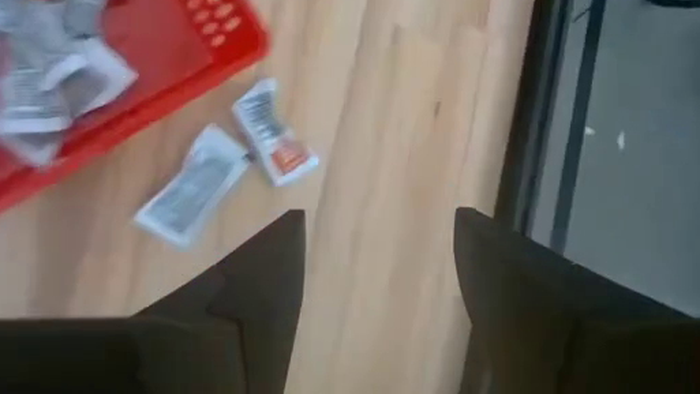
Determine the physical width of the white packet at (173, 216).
2.6 cm.
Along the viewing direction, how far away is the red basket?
23.4 cm.
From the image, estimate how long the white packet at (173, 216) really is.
6.2 cm.
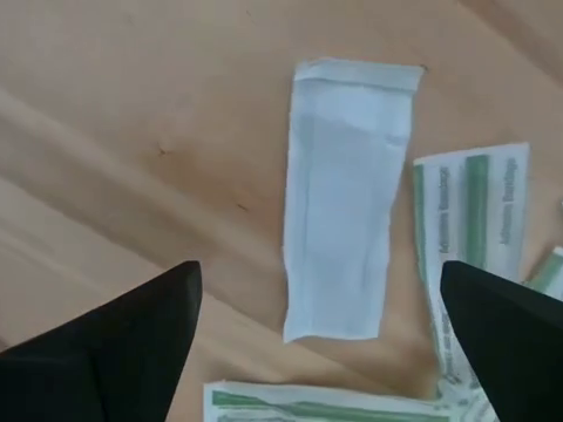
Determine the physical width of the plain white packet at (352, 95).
3.1 cm.
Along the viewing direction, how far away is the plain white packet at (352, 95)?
10.3 cm.
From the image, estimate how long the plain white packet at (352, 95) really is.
8.6 cm.
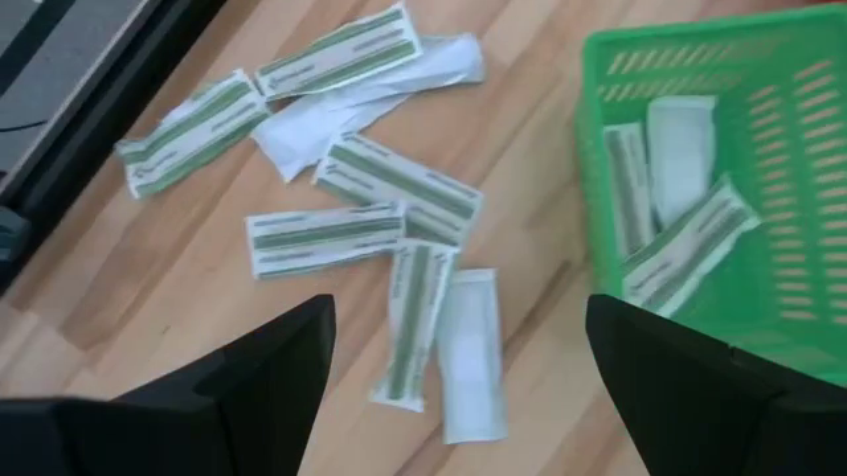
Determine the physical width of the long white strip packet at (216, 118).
3.4 cm.
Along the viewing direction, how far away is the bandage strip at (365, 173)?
22.9 cm.
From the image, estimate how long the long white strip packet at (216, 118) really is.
8.3 cm.
